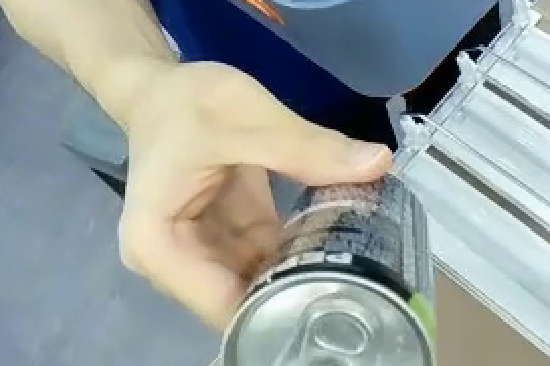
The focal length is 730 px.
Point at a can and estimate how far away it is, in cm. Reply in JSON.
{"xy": [328, 342], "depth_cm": 16.7}
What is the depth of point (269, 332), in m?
0.169
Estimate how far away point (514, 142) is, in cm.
58.7
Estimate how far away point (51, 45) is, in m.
0.368
